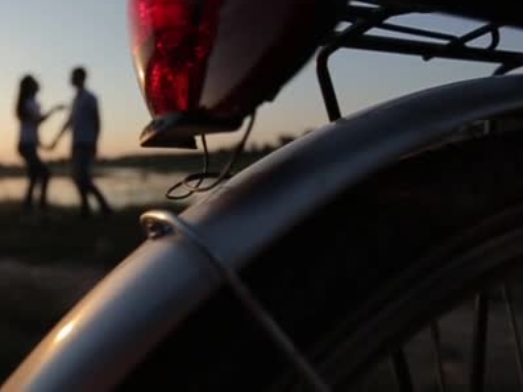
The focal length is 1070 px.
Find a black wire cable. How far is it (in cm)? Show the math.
Pixel: (207, 172)
Endpoints: (170, 199), (256, 116)
Apparent size = sqrt((256 - 170)^2 + (199 - 116)^2) = 120 px
Actual size: about 5.3 cm
Depth = focal length * actual size / apparent size = 1070 * 5.3 / 120 = 47.3 cm
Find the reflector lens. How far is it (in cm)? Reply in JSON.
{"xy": [174, 23], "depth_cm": 43.9}
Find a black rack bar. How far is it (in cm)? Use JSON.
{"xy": [435, 50], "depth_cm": 47.3}
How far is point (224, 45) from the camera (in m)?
0.435
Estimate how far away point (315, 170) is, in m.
0.434
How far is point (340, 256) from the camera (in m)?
0.430
